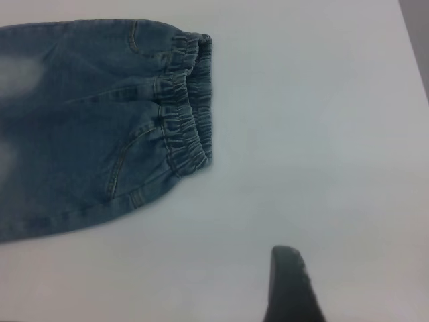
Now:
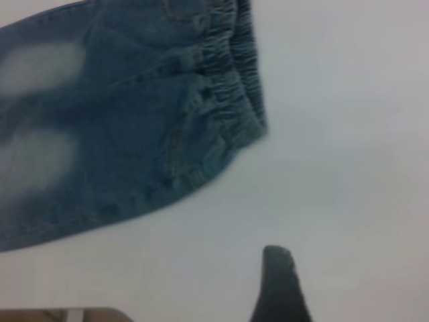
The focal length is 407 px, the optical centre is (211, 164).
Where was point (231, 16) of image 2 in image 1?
[192, 57]
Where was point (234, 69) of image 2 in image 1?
[188, 103]
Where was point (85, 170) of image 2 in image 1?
[21, 180]
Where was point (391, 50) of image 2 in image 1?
[331, 106]
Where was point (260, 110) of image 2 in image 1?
[207, 143]
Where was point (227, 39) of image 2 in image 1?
[185, 76]
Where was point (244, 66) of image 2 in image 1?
[198, 103]
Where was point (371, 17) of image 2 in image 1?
[316, 77]
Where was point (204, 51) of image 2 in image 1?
[162, 84]
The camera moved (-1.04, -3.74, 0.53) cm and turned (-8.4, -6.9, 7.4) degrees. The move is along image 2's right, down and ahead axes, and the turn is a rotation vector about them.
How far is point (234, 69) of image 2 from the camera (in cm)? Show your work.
In image 1: (188, 103)
Lens distortion: small
With the camera's turn undone = (188, 103) rotated by (8.4, 6.9, -7.4) degrees = (225, 41)
Parallax in y = 41 - 69 = -28 px
Pixels from centre = 41 - 164 = -123 px
Depth = (focal length × move down - pixels from centre × move ahead) / parallax = (407 × (-3.74) - (-123) × 0.53) / (-28) = (-1522.18 - (-65.19)) / (-28) = -1456.99 / (-28) = 52.0 cm
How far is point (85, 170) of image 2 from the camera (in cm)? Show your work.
In image 1: (21, 180)
Lens distortion: small
With the camera's turn undone = (21, 180) rotated by (8.4, 6.9, -7.4) degrees = (77, 141)
Parallax in y = 141 - 170 = -29 px
Pixels from centre = 141 - 164 = -23 px
Depth = (focal length × move down - pixels from centre × move ahead) / parallax = (407 × (-3.74) - (-23) × 0.53) / (-29) = (-1522.18 - (-12.19)) / (-29) = -1509.99 / (-29) = 52.1 cm
